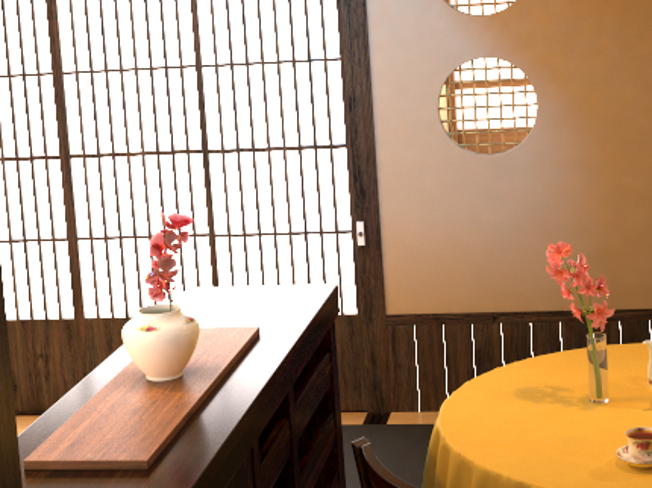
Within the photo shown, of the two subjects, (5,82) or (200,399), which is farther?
(5,82)

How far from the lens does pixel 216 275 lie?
239 inches

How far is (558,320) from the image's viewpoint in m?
5.80

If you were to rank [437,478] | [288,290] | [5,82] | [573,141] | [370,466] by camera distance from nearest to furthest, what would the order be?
[370,466]
[437,478]
[288,290]
[573,141]
[5,82]

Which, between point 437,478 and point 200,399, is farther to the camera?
point 437,478

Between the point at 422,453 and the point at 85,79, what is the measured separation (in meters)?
3.69

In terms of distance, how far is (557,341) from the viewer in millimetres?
5819

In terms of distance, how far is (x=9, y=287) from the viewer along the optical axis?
27.9 ft

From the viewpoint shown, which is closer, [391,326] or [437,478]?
[437,478]

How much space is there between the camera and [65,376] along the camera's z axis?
633cm

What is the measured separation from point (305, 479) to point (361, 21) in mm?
2462

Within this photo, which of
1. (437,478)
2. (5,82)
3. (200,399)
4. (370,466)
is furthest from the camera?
(5,82)

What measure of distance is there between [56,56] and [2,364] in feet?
13.5

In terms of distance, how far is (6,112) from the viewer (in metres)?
8.32

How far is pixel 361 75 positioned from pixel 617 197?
47.4 inches

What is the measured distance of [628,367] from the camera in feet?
13.6

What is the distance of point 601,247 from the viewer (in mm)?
5705

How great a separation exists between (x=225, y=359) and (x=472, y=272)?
2536 millimetres

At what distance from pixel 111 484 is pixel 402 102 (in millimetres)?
3267

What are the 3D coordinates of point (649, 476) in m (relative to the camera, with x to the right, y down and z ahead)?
(0.78, 0.56, 3.29)

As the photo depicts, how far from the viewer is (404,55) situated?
568 cm

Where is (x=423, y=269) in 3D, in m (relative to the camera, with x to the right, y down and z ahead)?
(0.43, 0.11, 5.87)

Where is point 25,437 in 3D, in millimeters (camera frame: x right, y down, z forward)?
(-667, 425, 3055)
